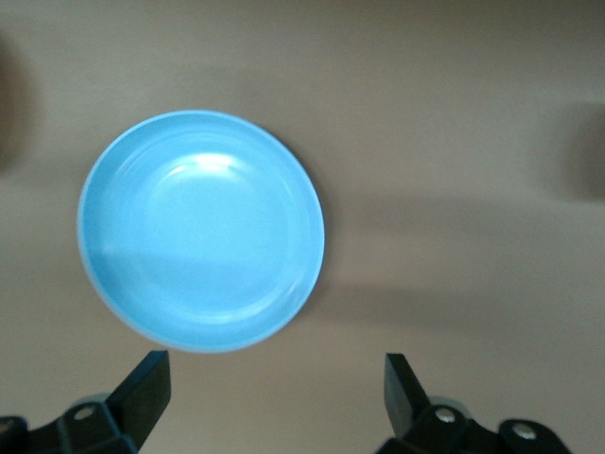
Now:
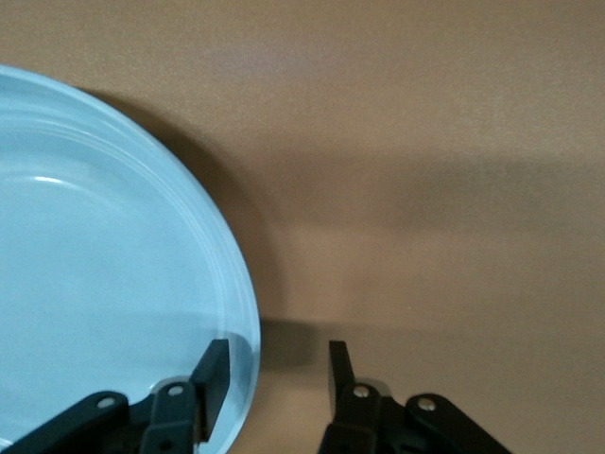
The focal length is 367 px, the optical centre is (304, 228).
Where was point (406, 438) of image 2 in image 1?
on the gripper
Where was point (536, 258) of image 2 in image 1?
[460, 211]
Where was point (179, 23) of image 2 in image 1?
[290, 91]
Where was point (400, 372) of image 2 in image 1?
[390, 272]
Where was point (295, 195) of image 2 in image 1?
[340, 175]
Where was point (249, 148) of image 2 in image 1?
[319, 151]
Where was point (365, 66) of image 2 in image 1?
[376, 114]
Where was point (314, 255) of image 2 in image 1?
[348, 206]
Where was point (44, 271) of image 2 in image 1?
[211, 210]
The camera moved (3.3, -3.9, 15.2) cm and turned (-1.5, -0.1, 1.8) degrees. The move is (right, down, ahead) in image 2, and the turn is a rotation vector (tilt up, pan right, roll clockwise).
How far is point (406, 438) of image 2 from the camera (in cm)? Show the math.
Match in image 1: it moves with the camera, so can't triangulate
Depth ≈ 10.3 cm
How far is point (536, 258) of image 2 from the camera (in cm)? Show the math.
Match in image 1: (460, 211)
Lens distortion: small
With the camera's turn undone = (460, 211) rotated by (1.5, 0.1, -1.8) degrees = (460, 196)
Parallax in x = 460 − 536 = -76 px
Pixels from centre = 460 − 304 = 156 px
Depth = (focal length × move right − pixels from centre × move ahead) / parallax = (367 × 3.3 − 156 × 15.2) / (-76) = (1211.1 − 2371.2) / (-76) = -1160.1 / (-76) = 15.3 cm
